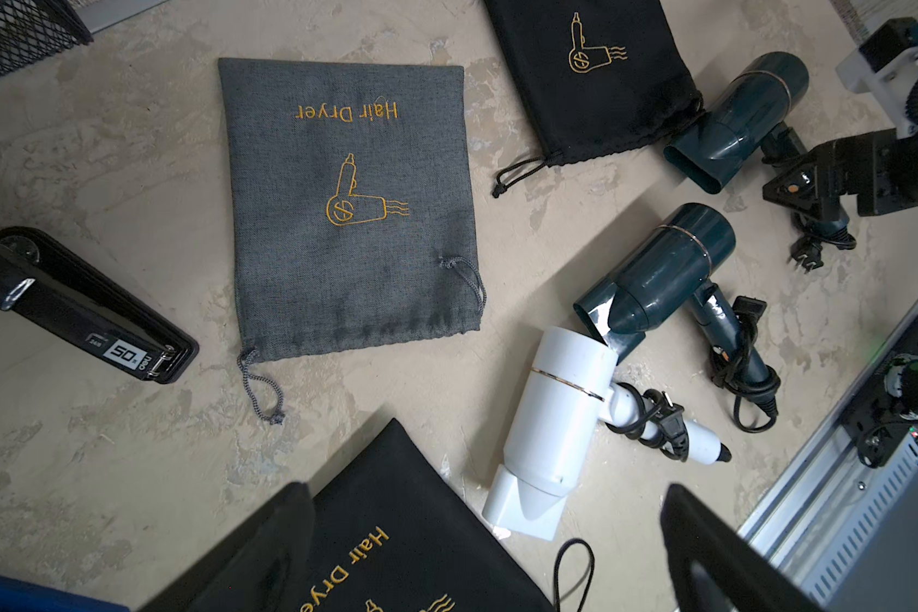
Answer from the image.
what correction lines the end effector up with the black pouch located at (602, 77)? horizontal and vertical
No need to be exact. Reply in plain English.
=> Just 12 centimeters right and 11 centimeters up.
For the grey pouch located at (355, 238), what's the left/right correction for the gripper? No need to be exact. Reply in plain English.
=> It comes to 12 centimeters left.
Distance the end effector must still advance to come level with the black pouch located at (602, 77)? No need to be exact. Reply in plain English.
=> The black pouch located at (602, 77) is 39 centimeters ahead.
The grey pouch located at (355, 238) — depth? No need to be exact. Reply in plain English.
=> Somewhere near 32 centimeters.
